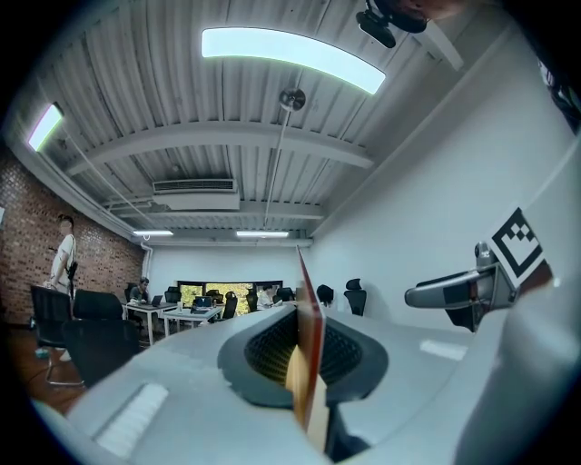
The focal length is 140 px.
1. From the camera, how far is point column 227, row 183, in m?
About 1.846 m
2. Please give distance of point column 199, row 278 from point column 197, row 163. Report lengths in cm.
About 337.1 cm
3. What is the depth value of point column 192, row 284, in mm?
About 3507 mm
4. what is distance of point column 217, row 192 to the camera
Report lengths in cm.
About 195.3 cm
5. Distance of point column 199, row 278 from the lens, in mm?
About 3579 mm
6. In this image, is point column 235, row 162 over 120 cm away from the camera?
Yes
